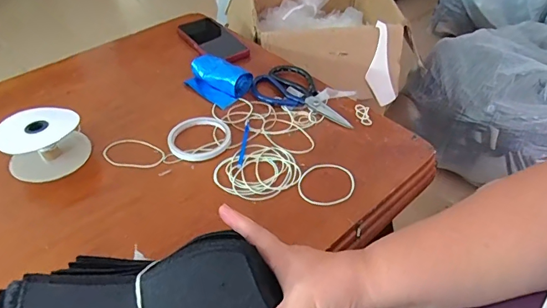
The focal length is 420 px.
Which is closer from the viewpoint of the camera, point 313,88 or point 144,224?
point 144,224

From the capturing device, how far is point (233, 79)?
682 millimetres

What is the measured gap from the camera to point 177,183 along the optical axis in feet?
1.841

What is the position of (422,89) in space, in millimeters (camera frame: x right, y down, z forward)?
(383, -167, 1051)

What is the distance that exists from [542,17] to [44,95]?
1413mm

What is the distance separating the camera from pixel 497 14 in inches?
53.29

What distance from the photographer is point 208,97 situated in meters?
0.703

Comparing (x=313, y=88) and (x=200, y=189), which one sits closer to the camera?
(x=200, y=189)

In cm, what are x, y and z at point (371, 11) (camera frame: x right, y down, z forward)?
(25.8, -37.6, 108.3)

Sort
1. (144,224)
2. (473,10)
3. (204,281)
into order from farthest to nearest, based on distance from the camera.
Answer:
1. (473,10)
2. (144,224)
3. (204,281)

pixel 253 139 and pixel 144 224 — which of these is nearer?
pixel 144 224

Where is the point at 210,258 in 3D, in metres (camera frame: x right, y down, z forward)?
(-0.046, 0.077, 0.309)

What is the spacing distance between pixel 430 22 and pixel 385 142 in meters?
1.269

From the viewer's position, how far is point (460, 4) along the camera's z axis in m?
1.553

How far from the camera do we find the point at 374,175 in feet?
1.848

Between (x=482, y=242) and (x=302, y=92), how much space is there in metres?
0.442

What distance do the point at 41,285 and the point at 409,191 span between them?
438 mm

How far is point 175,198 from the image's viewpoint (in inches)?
21.40

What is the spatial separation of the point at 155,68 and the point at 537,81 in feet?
2.718

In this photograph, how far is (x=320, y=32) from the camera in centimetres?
85.9

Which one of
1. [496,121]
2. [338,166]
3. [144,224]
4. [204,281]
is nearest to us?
[204,281]

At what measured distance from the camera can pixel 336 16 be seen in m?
1.138

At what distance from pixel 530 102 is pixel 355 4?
56.4cm
